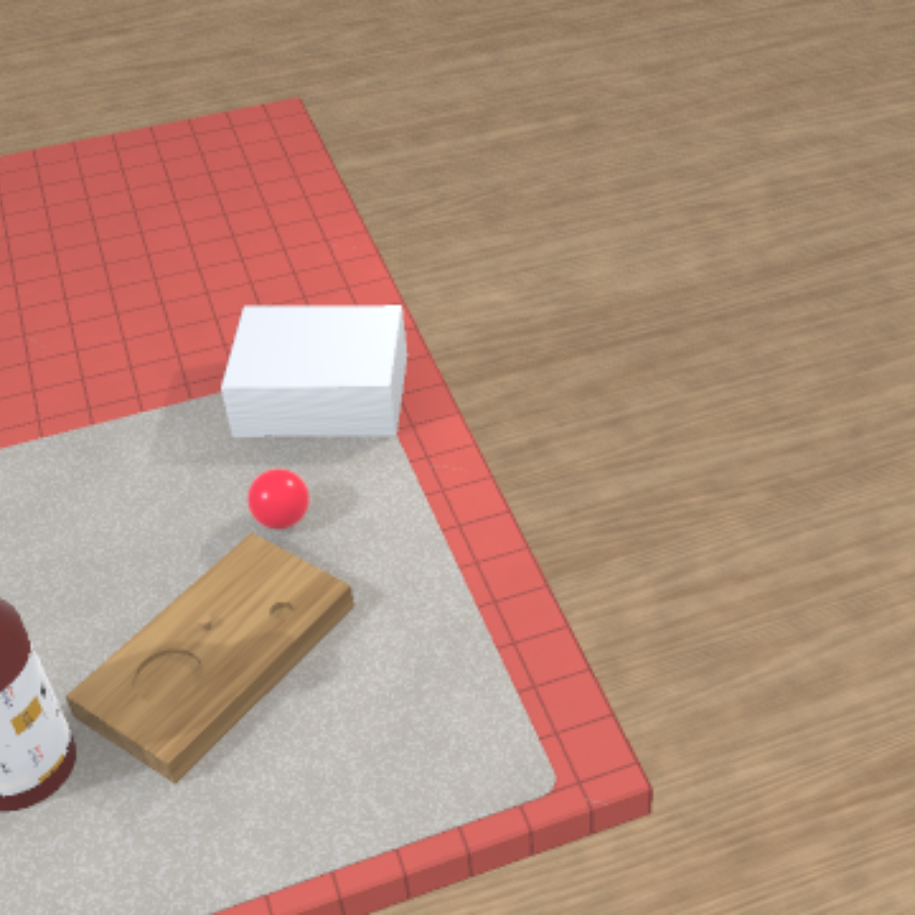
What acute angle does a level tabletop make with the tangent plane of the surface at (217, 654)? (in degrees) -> 1°
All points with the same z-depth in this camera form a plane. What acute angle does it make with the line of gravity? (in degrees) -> 43°
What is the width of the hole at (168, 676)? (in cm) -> 4 cm
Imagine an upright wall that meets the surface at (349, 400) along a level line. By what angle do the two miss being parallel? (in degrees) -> 1°
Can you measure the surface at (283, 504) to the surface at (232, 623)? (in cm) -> 9 cm
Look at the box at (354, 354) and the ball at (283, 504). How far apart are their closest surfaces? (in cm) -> 6 cm
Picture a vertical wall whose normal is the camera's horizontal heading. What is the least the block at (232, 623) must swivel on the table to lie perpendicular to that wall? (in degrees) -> 40°
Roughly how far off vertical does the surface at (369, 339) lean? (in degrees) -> 90°
